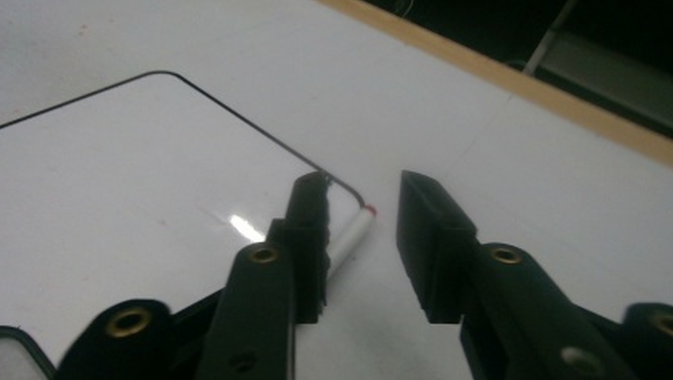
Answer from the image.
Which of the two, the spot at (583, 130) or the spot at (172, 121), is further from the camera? the spot at (583, 130)
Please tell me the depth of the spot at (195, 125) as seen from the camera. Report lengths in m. 0.235 meters
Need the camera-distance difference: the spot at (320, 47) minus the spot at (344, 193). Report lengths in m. 0.125 meters
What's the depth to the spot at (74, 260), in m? 0.162 meters
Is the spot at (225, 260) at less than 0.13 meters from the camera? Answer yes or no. no
